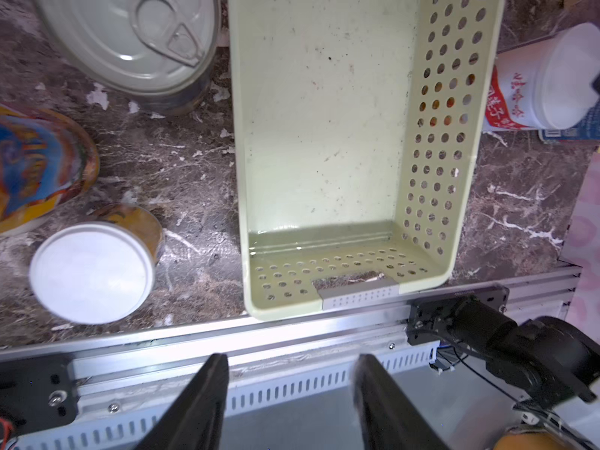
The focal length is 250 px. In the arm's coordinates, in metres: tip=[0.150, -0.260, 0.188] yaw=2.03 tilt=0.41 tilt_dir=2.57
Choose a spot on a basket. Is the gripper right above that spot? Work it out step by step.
Basket: pixel (361, 80)
Spot straight below the gripper: (248, 265)
Gap right in the image ≈ 0.138 m
Gap up in the image ≈ 0.140 m
Image right, in the arm's axes = (cos(yaw), sin(yaw)) = (cos(2.03), sin(2.03)) = (-0.443, 0.896)
Image up, in the arm's axes = (-sin(yaw), cos(yaw)) = (-0.896, -0.443)
Move = gap right · image right + gap up · image up = 0.138 · (-0.443, 0.896) + 0.140 · (-0.896, -0.443) = (-0.187, 0.062) m
Target = tip + move = (0.150, -0.260) + (-0.187, 0.062) = (-0.037, -0.198) m
Distance to move = √((-0.187)² + 0.062²) = 0.197 m
Lined up (within 0.02 m)? 0.197 ≥ 0.02, so no
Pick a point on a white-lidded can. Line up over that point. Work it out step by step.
White-lidded can: pixel (541, 94)
Spot straight below the gripper: (248, 265)
Gap right in the image ≈ 0.261 m
Gap up in the image ≈ 0.119 m
Image right, in the arm's axes = (cos(yaw), sin(yaw)) = (cos(2.03), sin(2.03)) = (-0.443, 0.896)
Image up, in the arm's axes = (-sin(yaw), cos(yaw)) = (-0.896, -0.443)
Move = gap right · image right + gap up · image up = 0.261 · (-0.443, 0.896) + 0.119 · (-0.896, -0.443) = (-0.222, 0.181) m
Target = tip + move = (0.150, -0.260) + (-0.222, 0.181) = (-0.072, -0.079) m
Distance to move = √((-0.222)² + 0.181²) = 0.286 m
Lined up to begin with (within 0.02 m)? 0.286 ≥ 0.02, so no
